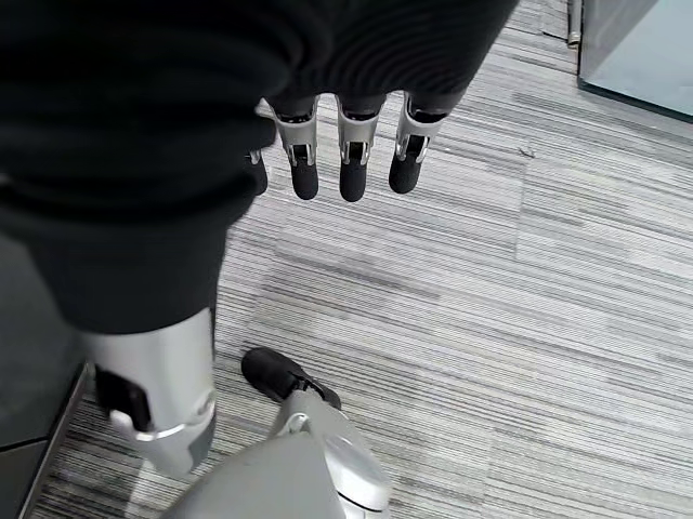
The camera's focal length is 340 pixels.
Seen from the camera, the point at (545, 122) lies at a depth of 0.736 meters.
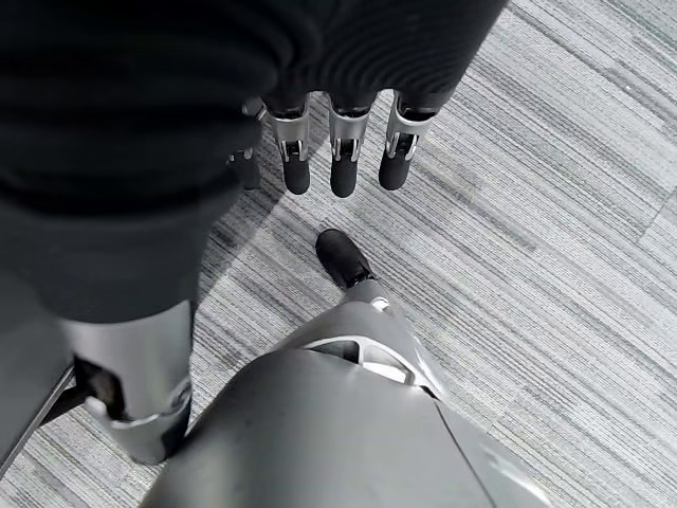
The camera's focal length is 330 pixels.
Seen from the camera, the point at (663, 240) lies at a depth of 0.549 meters.
